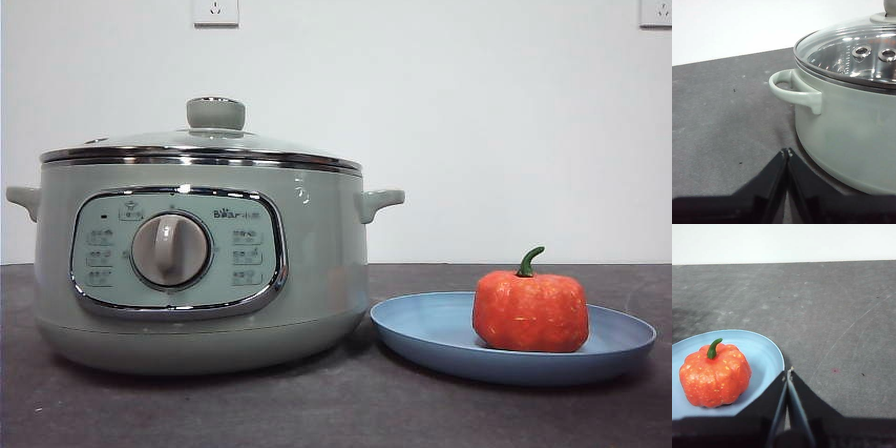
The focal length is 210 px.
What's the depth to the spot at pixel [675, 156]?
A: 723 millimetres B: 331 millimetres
B: 331 millimetres
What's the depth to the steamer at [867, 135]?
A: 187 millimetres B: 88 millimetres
A: 187 millimetres
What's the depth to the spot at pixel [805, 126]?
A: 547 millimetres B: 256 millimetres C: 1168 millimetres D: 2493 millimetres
B: 256 millimetres
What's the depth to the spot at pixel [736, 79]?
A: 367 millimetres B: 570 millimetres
B: 570 millimetres
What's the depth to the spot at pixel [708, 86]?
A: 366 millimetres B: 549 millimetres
B: 549 millimetres
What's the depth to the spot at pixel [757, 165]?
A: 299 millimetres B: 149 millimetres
A: 299 millimetres
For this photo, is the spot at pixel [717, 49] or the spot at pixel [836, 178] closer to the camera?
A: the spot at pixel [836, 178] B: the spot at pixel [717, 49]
A: the spot at pixel [836, 178]
